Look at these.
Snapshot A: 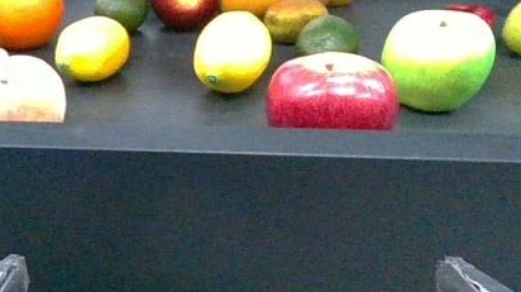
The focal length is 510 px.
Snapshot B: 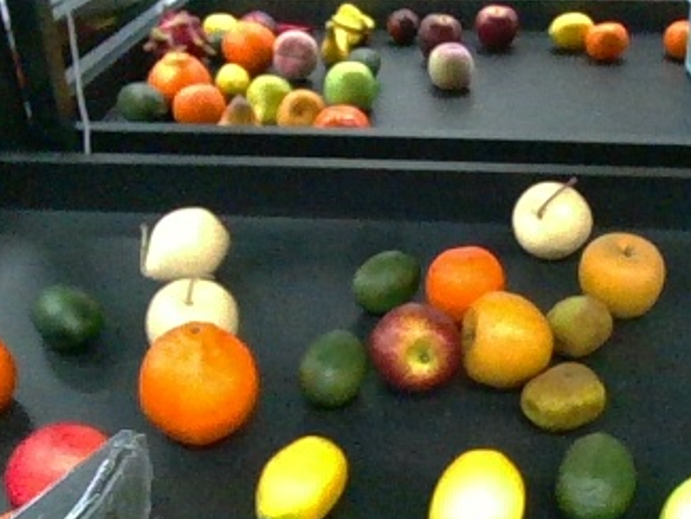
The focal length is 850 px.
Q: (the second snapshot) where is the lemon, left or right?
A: Right.
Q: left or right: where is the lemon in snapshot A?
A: Left.
